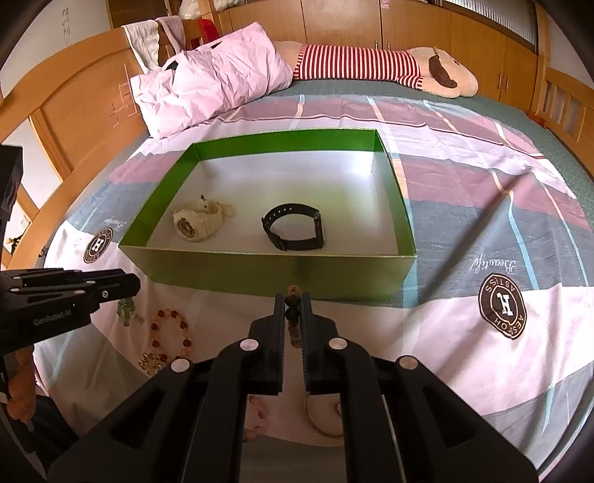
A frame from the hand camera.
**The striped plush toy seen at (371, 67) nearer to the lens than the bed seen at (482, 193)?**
No

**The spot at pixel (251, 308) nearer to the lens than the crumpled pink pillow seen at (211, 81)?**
Yes

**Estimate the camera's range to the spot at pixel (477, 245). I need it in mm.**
193mm

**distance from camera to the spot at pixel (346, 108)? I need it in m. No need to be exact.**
0.50m

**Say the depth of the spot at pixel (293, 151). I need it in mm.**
302mm

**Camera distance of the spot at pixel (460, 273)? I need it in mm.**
180mm

